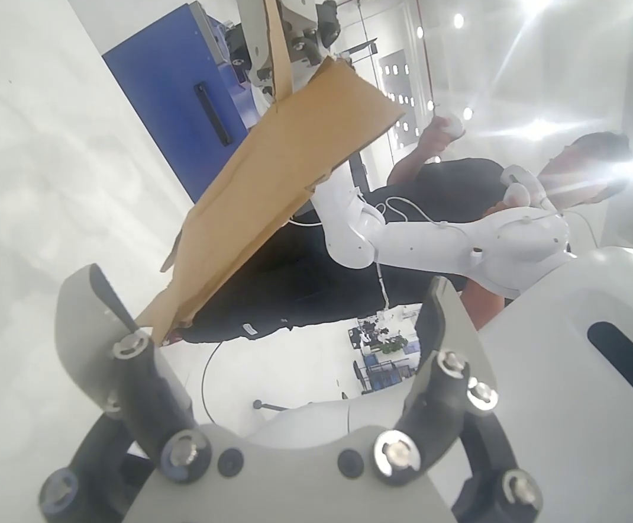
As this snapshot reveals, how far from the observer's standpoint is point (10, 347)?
20.0cm

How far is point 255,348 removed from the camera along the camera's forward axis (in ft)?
7.49

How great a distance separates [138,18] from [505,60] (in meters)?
5.59

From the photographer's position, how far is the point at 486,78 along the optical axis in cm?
522.5

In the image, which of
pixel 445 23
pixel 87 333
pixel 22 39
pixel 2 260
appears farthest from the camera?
pixel 445 23

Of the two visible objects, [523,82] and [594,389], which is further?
[523,82]

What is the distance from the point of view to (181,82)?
1.910 feet

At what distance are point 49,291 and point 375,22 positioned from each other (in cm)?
814.5

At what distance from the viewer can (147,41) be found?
0.54 meters

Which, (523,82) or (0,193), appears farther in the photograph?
(523,82)

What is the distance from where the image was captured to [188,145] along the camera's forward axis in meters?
0.65

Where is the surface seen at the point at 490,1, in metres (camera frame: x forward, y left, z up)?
(4.701, -2.965, 4.393)

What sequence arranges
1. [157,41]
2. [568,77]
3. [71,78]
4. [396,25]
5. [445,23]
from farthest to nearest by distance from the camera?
[396,25] → [445,23] → [568,77] → [157,41] → [71,78]

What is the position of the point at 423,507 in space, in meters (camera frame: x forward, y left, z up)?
(0.052, -0.020, -0.046)

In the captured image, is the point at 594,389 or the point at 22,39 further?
the point at 22,39

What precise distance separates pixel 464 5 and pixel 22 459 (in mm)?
7473

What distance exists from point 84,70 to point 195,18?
268 millimetres

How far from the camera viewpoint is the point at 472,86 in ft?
18.01

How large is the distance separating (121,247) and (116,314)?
1.152 ft

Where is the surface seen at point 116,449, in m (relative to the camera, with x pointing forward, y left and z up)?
(0.069, 0.054, -0.051)

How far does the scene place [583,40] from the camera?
12.478ft

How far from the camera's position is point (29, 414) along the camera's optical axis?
198 millimetres

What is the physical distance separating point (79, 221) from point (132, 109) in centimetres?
29.2
